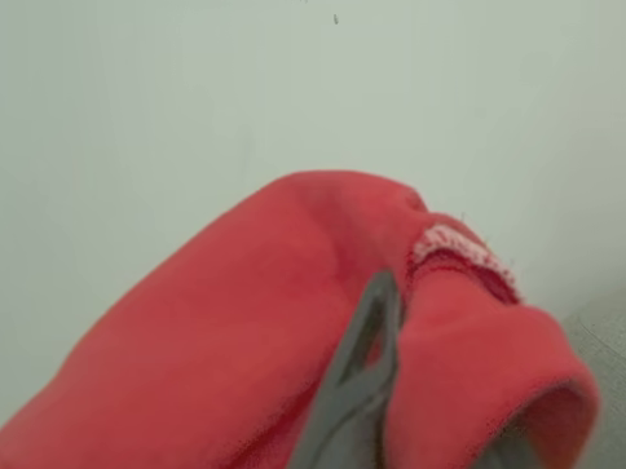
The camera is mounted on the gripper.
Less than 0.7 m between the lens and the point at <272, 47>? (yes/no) yes
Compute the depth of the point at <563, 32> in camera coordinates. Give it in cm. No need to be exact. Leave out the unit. 64
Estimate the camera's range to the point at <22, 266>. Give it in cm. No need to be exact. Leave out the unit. 53
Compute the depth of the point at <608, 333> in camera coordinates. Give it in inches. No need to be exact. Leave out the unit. 22
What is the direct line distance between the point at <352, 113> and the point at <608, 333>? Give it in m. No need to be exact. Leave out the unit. 0.32
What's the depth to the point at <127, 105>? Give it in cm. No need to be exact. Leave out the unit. 52
